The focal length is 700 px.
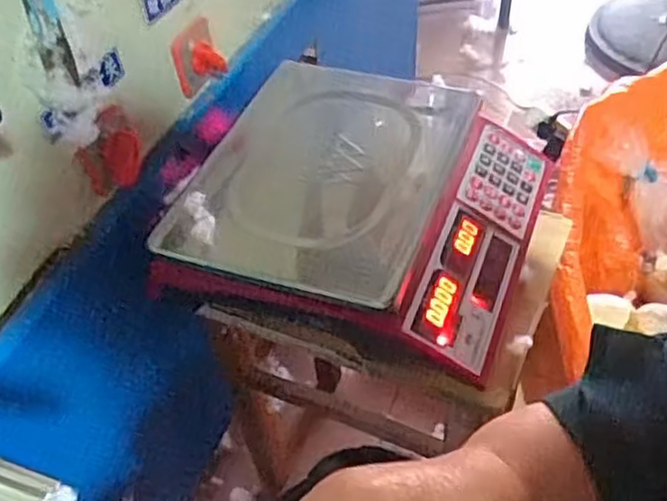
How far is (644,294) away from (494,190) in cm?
49.8

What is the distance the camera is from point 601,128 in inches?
49.77

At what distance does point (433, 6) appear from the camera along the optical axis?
1730 mm

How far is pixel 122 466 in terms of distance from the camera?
0.731m

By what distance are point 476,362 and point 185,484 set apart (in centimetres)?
38.9

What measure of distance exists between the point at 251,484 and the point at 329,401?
348 mm

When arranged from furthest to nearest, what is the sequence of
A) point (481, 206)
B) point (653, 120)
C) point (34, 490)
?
point (653, 120)
point (481, 206)
point (34, 490)

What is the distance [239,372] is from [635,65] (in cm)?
130.8

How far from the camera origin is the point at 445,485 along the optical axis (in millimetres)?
268

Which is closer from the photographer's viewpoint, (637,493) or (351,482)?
(351,482)

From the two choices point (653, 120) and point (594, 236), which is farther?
point (653, 120)

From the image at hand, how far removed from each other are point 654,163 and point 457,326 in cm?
82.8

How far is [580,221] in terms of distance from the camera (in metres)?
1.096

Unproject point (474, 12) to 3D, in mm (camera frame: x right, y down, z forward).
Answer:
(352, -591, 1753)

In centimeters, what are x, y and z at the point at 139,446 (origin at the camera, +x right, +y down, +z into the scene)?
(-20.1, 20.4, 74.0)

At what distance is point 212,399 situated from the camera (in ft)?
2.586

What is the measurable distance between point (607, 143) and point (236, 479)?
2.797 ft

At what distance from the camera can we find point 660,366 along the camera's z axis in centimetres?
31.5

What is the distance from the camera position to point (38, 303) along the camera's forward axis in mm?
583

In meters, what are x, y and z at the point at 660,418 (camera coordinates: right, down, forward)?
(0.147, 0.075, 0.306)

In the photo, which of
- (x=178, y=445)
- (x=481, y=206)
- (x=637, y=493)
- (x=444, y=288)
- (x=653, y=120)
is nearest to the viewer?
(x=637, y=493)

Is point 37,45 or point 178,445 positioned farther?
point 178,445

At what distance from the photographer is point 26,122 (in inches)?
21.09
